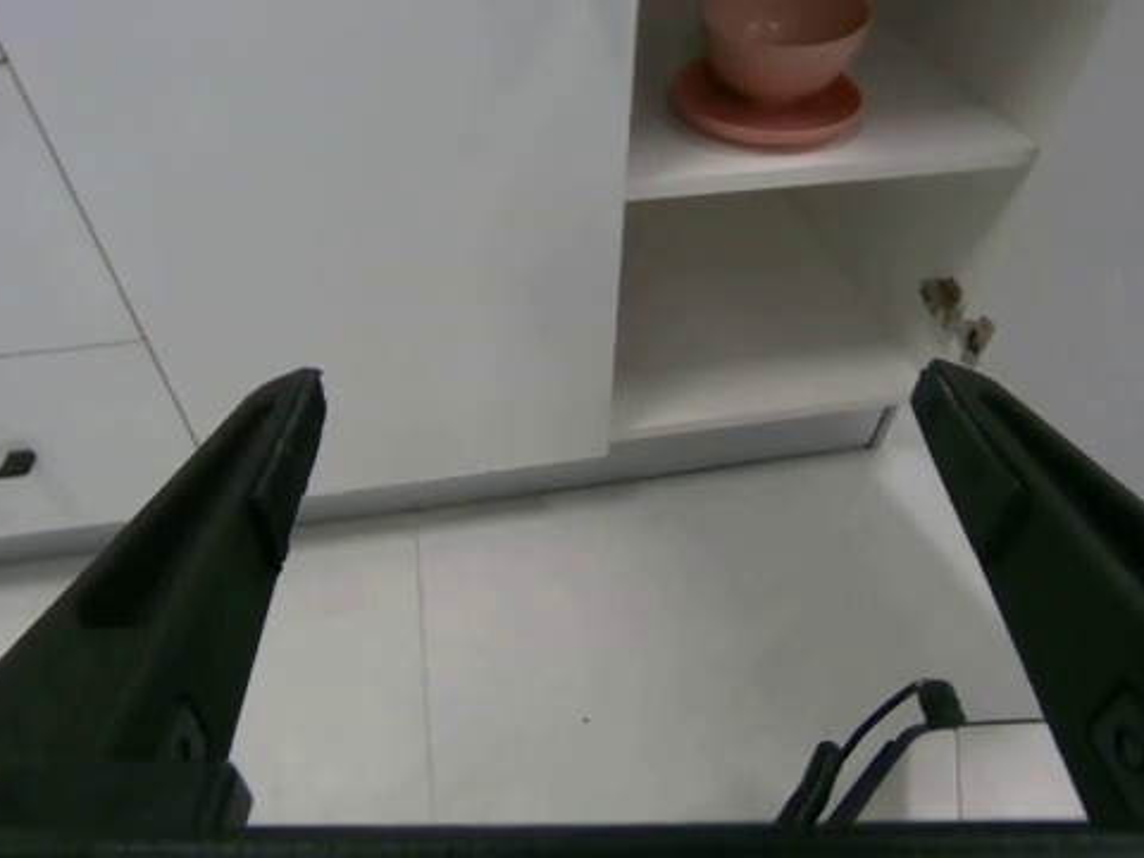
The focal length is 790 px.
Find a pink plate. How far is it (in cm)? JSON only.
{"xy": [813, 120], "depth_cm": 68.6}
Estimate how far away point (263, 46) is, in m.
0.50
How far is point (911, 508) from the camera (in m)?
0.93
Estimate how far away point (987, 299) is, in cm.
77.6
